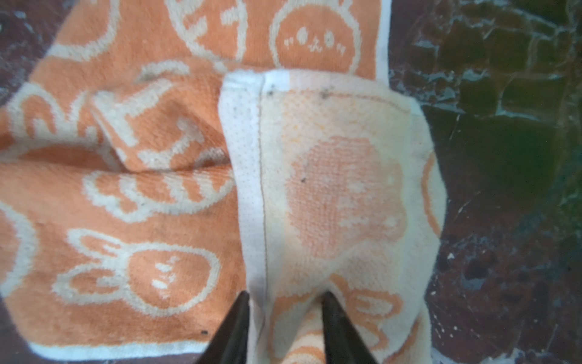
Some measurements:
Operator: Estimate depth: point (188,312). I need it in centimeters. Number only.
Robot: 11.1
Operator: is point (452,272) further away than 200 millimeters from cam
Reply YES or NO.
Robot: NO
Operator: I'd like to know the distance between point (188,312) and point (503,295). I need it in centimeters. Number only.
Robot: 20.3
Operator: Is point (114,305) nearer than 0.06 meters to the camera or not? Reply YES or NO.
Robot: NO
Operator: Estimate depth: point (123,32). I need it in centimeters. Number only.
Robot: 9.1
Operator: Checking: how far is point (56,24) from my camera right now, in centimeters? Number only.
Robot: 9.8
